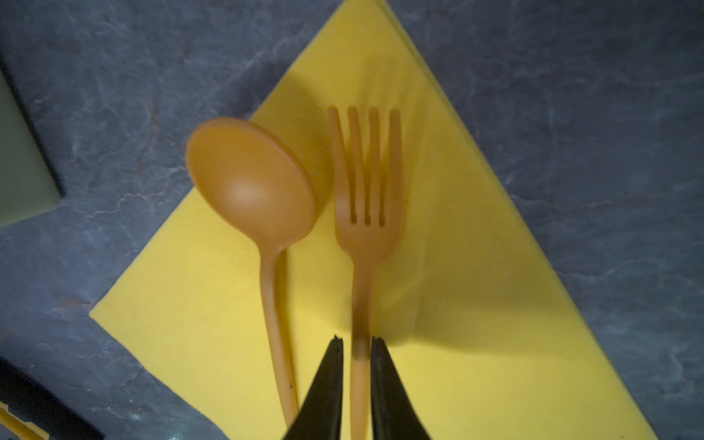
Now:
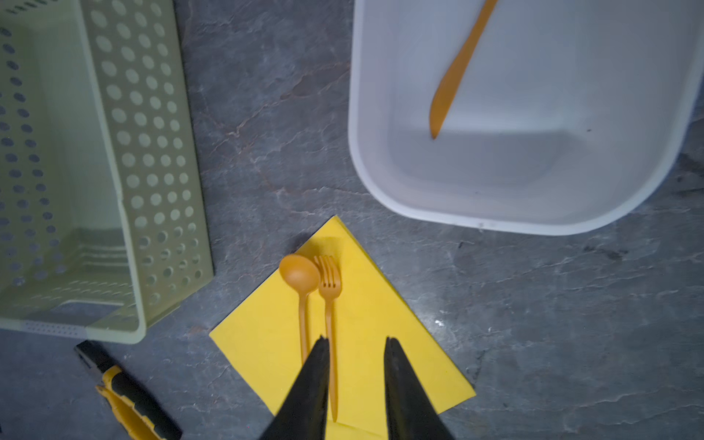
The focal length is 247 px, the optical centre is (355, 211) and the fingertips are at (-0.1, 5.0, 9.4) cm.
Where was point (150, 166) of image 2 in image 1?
out of view
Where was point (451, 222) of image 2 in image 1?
out of view
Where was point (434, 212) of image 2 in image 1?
out of view
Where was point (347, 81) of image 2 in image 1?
out of view
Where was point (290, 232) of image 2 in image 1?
[223, 65]
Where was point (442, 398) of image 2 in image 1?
out of view
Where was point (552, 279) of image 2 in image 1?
out of view
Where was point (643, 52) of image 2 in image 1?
out of view
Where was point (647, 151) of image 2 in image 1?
out of view
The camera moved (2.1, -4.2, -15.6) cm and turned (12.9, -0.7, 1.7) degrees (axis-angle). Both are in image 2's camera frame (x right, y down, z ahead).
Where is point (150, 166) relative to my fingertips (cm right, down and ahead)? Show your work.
Same point in image 1: out of view, so can't triangulate
Depth by eye ≈ 19.7 cm
Right of the camera ≈ -16.5 cm
Down from the camera ≈ -3.4 cm
Offset = (right, down, depth) - fingertips = (-16.5, -3.4, 19.7) - (-0.1, 5.0, 9.4) = (-16.4, -8.4, 10.3) cm
Would the fingertips close on that exact spot? no
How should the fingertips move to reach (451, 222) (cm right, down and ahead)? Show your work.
Same point in image 1: out of view, so can't triangulate
Depth by eye ≈ 14.5 cm
Right of the camera = (x - centre x) × depth / focal length = (451 - 355) × 14.5 / 247 = 5.6 cm
Down from the camera = (y - centre y) × depth / focal length = (222 - 211) × 14.5 / 247 = 0.6 cm
Offset = (right, down, depth) - fingertips = (5.6, 0.6, 14.5) - (-0.1, 5.0, 9.4) = (5.7, -4.4, 5.1) cm
Would the fingertips close on that exact spot? no
